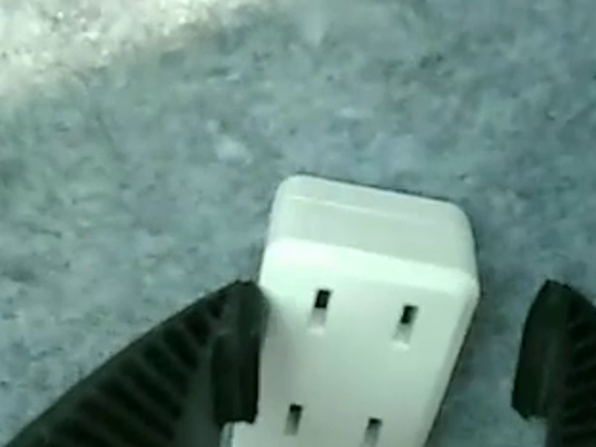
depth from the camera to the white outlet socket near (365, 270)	4 inches
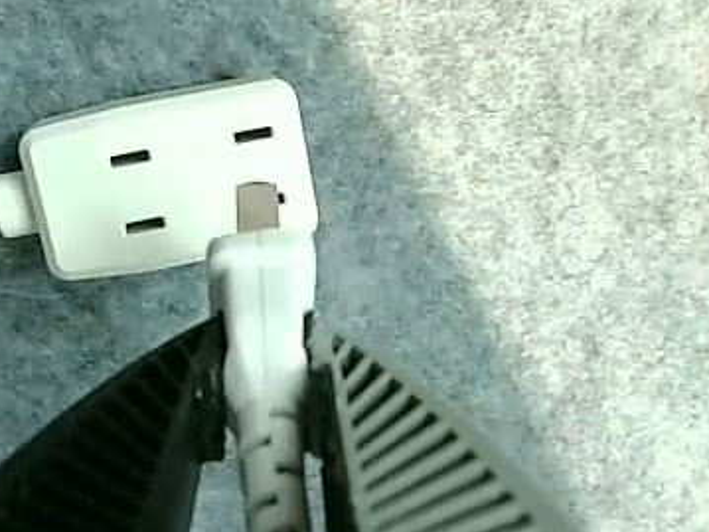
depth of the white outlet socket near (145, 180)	6 inches
